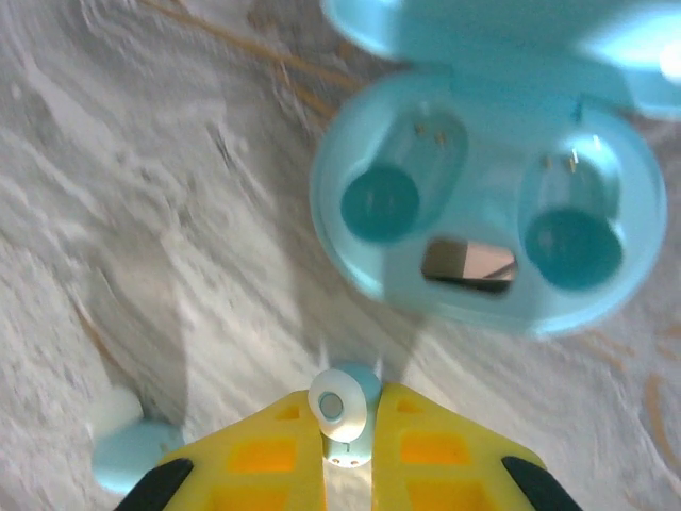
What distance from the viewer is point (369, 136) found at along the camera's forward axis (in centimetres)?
7.0

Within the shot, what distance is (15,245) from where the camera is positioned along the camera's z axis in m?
0.100

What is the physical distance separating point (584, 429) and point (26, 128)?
0.475ft

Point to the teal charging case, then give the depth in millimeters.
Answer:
(479, 213), 69 millimeters

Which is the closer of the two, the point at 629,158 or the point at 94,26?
the point at 629,158

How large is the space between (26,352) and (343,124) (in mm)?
100

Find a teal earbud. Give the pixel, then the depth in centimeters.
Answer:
(343, 415), 8.1 centimeters

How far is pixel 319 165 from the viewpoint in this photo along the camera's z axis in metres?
0.073

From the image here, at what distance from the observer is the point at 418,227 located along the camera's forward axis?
0.233ft

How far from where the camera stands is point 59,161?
9.4cm

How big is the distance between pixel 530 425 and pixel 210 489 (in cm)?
7.3

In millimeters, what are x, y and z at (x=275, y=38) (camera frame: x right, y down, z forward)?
(-14, -44, 84)

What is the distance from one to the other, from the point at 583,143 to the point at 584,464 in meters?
0.075

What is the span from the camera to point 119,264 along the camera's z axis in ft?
0.321

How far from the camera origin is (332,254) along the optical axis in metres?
0.075

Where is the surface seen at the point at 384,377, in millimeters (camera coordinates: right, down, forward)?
(10, 28, 97)

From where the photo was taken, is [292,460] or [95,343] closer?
[292,460]

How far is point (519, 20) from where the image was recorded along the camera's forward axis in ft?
0.240
